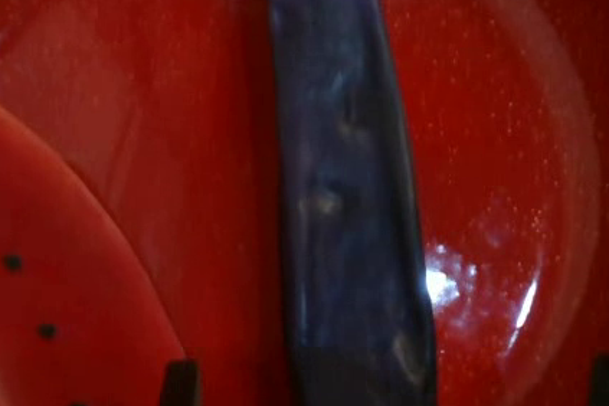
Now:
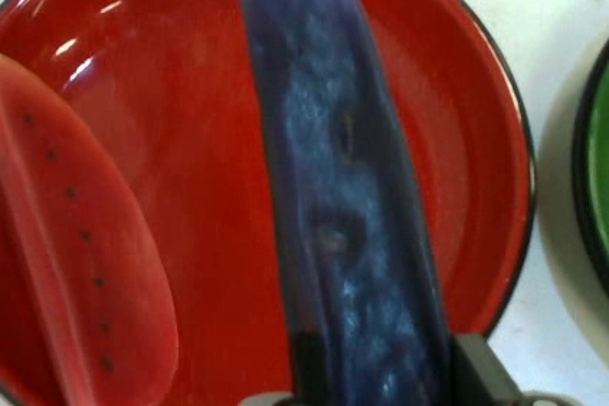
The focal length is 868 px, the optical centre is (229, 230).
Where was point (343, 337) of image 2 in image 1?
moved
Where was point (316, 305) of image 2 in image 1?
moved
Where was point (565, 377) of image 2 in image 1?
out of view
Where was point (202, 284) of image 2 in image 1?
[231, 334]
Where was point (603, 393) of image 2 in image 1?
out of view
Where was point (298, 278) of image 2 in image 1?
moved
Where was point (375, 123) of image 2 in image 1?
moved
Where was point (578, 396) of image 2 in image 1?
out of view
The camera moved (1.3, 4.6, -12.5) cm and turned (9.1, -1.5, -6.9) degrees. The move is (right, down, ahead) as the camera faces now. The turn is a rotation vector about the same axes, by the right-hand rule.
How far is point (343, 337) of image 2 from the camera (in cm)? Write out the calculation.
Match in image 1: it moved, so can't triangulate
Depth by eye ≈ 17.1 cm
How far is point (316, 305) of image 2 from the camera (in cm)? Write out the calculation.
Match in image 1: it moved, so can't triangulate
Depth by eye ≈ 17.3 cm
